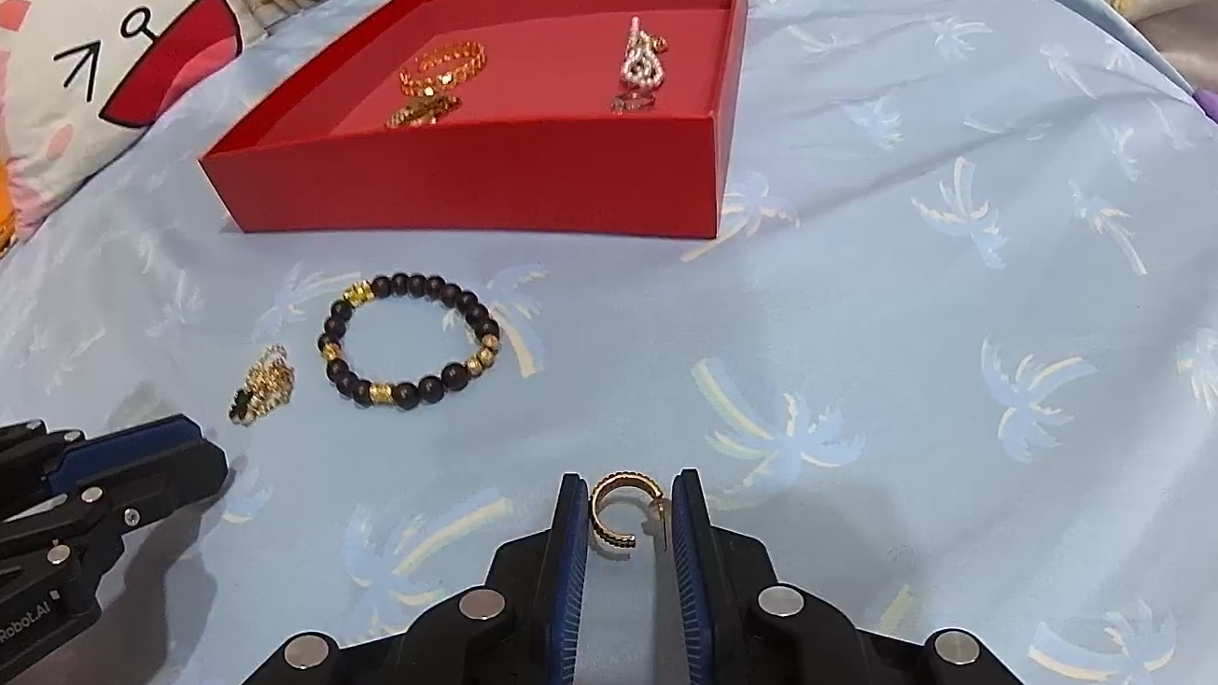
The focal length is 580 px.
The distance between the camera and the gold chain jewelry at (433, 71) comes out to 13.0 inches.
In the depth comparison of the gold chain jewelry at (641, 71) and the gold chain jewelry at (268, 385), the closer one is the gold chain jewelry at (268, 385).
